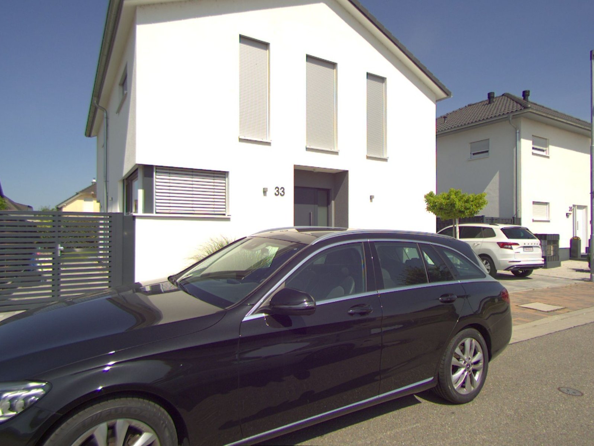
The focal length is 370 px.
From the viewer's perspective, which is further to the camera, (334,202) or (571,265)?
(571,265)

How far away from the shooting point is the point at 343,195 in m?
9.97

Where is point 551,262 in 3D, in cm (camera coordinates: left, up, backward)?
(-996, -149, -1478)

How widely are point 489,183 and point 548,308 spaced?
10311mm

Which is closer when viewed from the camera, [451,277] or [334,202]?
[451,277]

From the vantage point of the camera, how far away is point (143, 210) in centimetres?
727

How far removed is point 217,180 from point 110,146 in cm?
446

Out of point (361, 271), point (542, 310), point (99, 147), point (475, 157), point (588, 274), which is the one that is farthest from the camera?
point (475, 157)

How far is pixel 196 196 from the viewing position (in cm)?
777

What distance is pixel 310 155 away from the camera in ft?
30.3

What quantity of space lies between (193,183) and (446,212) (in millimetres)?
6473

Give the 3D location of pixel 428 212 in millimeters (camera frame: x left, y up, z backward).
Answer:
(-4151, 304, -11758)

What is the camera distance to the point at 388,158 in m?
10.8

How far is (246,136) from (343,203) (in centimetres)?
323

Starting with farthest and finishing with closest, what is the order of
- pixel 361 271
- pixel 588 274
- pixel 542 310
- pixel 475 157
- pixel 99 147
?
pixel 475 157 → pixel 99 147 → pixel 588 274 → pixel 542 310 → pixel 361 271

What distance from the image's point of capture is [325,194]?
10571 millimetres

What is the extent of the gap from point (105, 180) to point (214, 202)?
18.5 feet

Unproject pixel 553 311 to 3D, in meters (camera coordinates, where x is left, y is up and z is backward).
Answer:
(-4.55, -1.51, -6.70)

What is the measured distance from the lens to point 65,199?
44.3 metres

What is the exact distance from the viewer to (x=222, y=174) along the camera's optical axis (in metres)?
8.06

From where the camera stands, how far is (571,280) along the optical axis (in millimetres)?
10471

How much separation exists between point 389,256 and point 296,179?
5.35 metres

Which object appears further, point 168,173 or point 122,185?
point 122,185
